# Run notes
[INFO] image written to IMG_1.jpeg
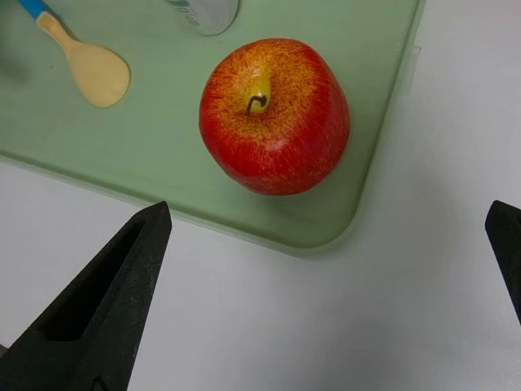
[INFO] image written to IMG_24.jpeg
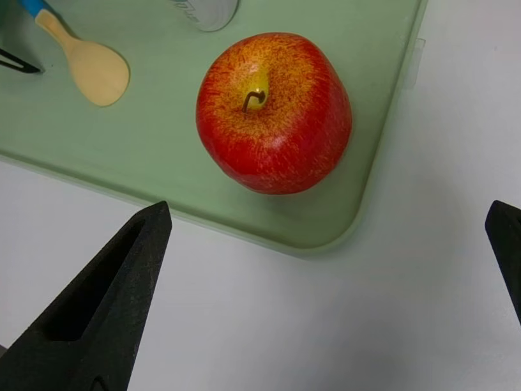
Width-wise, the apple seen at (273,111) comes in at 0.071 metres.
